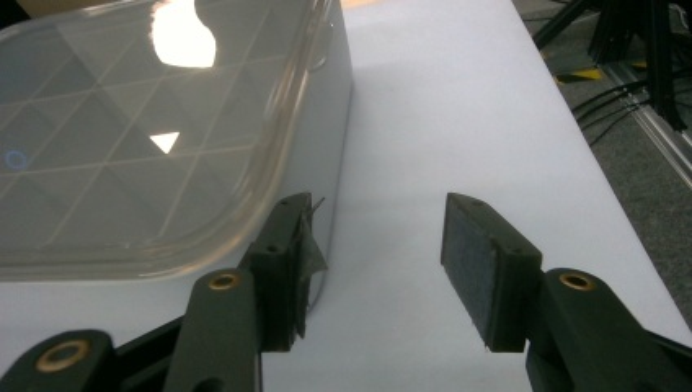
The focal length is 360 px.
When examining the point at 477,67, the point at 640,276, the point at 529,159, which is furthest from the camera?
the point at 477,67

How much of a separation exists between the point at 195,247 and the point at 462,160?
154 millimetres

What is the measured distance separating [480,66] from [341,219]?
154mm

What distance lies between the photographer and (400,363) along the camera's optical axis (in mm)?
149

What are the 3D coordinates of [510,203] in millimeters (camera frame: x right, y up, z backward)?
(84, -4, -181)

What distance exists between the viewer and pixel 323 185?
7.41 inches

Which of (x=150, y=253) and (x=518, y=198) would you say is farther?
(x=518, y=198)

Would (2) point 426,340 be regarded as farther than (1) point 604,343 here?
Yes

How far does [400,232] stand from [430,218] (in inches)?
0.69

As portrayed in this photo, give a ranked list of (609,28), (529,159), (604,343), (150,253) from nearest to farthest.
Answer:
(604,343) < (150,253) < (529,159) < (609,28)

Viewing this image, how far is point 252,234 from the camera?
103mm

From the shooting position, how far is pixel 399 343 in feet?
0.506

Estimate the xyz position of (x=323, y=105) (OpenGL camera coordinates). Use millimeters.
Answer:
(-11, 49, -191)

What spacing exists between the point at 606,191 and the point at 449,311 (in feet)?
0.321

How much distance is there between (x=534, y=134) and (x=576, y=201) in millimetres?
49

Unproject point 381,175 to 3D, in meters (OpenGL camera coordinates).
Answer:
(0.022, 0.012, -0.216)

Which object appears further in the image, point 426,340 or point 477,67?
point 477,67

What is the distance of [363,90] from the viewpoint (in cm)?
27.2

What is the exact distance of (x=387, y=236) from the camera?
188 mm

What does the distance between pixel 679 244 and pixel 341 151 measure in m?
0.952

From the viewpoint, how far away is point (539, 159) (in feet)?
0.632

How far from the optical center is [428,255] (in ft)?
0.576

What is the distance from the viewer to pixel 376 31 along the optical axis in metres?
0.322
